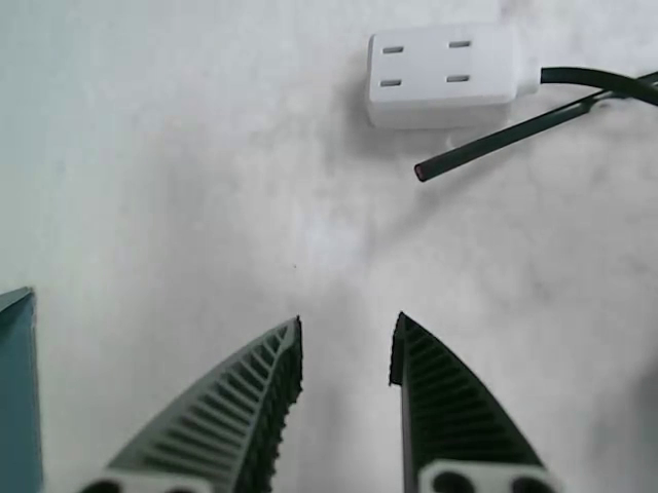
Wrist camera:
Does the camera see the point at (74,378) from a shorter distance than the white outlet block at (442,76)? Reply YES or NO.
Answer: NO
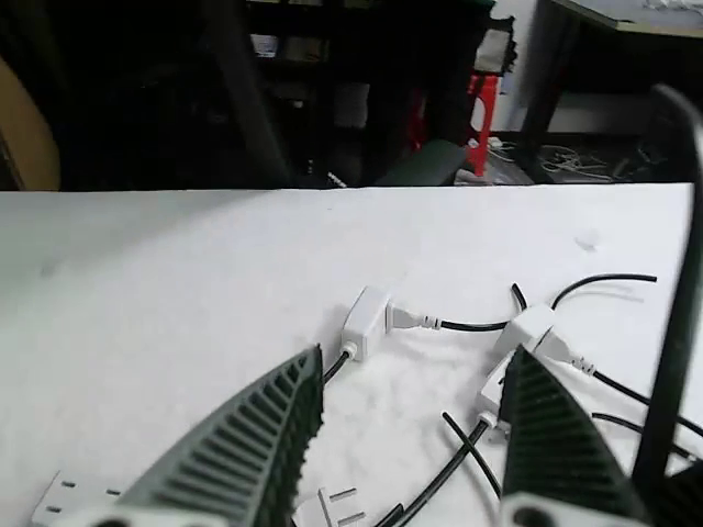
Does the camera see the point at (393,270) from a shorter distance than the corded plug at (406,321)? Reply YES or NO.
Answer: NO
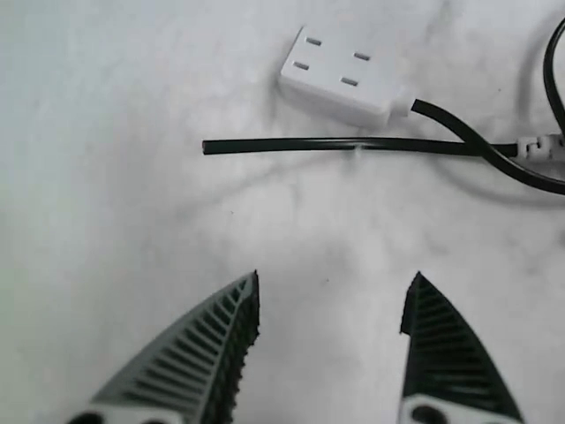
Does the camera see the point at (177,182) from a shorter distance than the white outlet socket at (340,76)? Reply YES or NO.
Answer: NO
